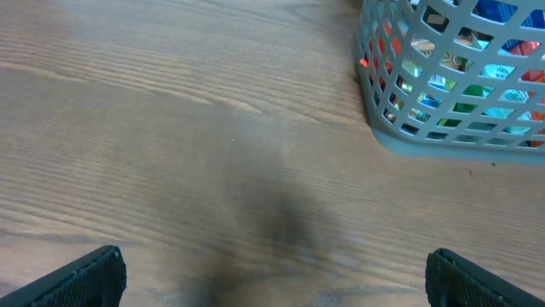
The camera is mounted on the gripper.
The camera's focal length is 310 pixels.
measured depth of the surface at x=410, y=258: 12in.
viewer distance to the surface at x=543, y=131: 13in.
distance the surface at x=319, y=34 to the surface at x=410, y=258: 14in.
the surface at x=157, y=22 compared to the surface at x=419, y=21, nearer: The surface at x=419, y=21.
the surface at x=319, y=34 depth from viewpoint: 20in.
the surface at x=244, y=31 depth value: 19in.
